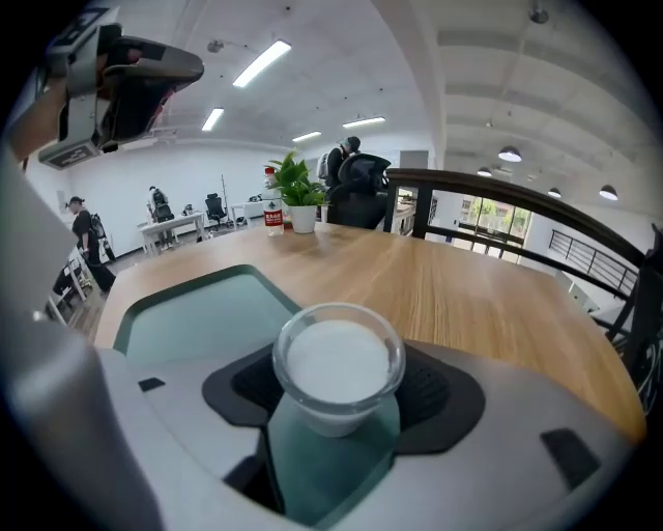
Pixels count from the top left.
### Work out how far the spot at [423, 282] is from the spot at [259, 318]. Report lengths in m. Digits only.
0.305

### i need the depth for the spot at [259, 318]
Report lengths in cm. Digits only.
20.6

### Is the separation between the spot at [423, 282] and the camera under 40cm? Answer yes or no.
Yes.

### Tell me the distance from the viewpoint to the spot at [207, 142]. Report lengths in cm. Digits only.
340.3

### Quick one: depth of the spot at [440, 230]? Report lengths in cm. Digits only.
65.9

